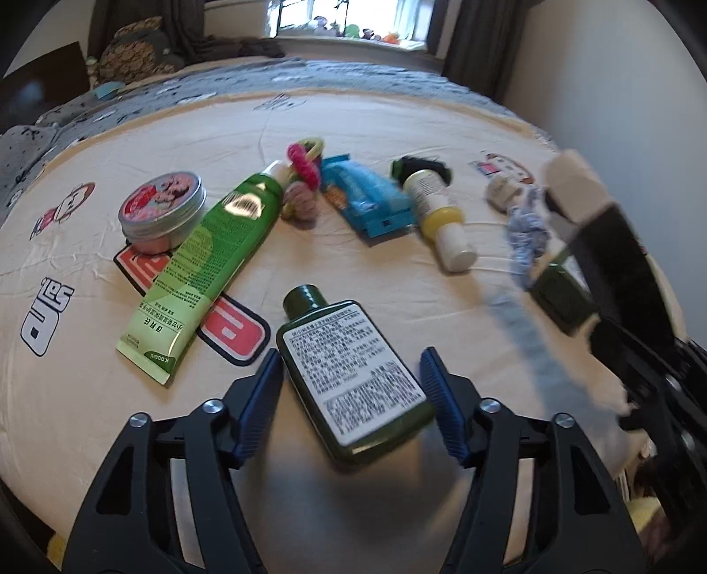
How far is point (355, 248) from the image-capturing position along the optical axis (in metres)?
0.17

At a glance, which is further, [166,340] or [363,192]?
[363,192]

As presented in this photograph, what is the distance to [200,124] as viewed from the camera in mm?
299

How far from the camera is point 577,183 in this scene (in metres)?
0.08

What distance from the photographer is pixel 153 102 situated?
420 millimetres

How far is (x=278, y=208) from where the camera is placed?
178mm

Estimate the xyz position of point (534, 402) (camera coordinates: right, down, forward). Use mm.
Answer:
(99, 65, 115)

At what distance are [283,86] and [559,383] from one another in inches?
24.64

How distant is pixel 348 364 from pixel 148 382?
0.10m

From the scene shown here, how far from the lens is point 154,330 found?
110 mm

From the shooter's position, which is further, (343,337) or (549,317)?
(549,317)

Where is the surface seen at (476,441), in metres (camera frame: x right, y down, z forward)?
(0.035, 0.045, 0.063)

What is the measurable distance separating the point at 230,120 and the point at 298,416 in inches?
15.03

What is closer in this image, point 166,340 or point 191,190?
point 166,340

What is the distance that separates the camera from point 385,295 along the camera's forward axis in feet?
0.50

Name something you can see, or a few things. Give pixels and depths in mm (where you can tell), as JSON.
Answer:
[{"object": "blue-grey knitted toy", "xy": [526, 239], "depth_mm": 174}, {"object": "round tin", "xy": [164, 208], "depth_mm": 137}, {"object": "blue packet", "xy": [367, 199], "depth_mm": 175}, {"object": "green tube", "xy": [208, 270], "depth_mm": 137}, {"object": "dark green bottle", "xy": [354, 375], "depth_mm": 93}, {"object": "bed", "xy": [89, 398]}]

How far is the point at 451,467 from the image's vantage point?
0.09 meters

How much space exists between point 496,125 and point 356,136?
38.4cm
